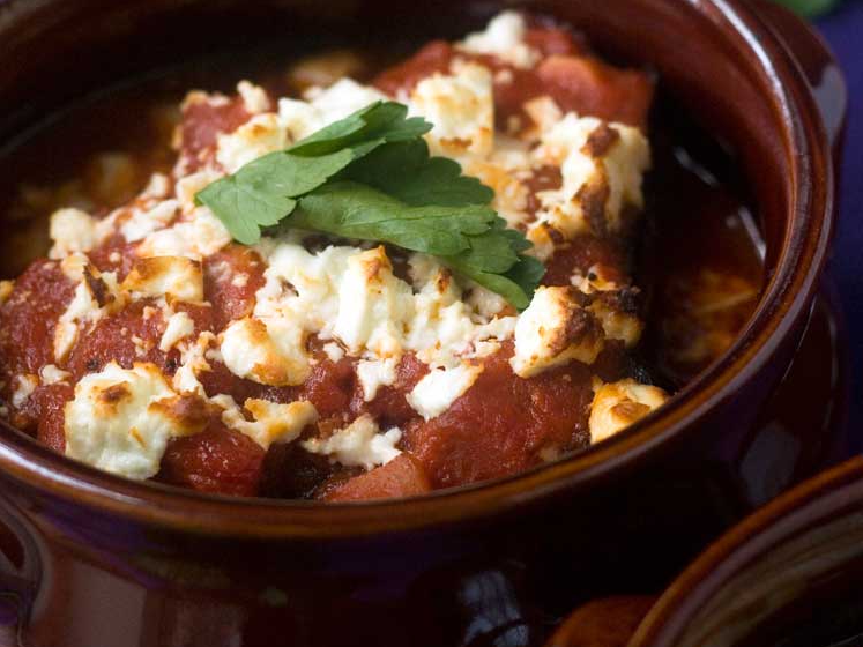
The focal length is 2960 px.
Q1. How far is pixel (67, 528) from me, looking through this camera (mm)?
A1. Around 366 mm.

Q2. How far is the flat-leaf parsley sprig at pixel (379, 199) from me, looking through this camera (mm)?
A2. Around 407 mm.

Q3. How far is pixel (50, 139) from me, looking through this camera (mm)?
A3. Around 462 mm.

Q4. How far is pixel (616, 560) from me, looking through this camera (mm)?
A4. Around 374 mm.

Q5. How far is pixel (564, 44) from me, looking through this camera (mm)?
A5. Around 449 mm.

